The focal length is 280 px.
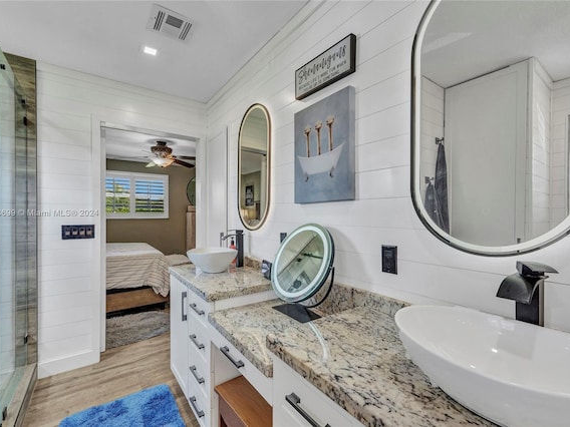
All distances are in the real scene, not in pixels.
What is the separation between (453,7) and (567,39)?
42 centimetres

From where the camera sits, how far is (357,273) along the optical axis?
1388 mm

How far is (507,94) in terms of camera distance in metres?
0.91

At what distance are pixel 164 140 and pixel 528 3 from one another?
4422 mm

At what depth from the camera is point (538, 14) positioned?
2.76ft

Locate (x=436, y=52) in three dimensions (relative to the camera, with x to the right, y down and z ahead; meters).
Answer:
(0.60, -0.64, 1.10)

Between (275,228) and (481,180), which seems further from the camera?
(275,228)

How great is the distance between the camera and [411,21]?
3.81 feet

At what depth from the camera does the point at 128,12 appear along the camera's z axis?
1791 mm

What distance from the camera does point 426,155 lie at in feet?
3.63

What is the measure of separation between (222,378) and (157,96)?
2.68 meters

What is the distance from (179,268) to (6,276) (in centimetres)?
106

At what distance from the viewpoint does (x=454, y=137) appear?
1.05m

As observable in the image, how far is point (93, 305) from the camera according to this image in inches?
101

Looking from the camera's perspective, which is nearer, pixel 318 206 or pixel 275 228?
pixel 318 206

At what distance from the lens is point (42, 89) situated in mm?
2387

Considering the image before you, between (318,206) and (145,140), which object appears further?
(145,140)

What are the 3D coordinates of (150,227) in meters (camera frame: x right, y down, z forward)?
(-3.00, 0.30, 6.32)

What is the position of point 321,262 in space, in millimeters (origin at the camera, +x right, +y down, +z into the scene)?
(190, 250, 1434)

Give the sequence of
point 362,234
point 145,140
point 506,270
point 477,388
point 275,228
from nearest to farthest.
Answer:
point 477,388 → point 506,270 → point 362,234 → point 275,228 → point 145,140

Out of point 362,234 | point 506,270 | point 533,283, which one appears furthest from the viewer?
point 362,234

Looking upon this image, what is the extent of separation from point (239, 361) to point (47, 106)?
266 centimetres

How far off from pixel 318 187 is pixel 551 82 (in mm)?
1014
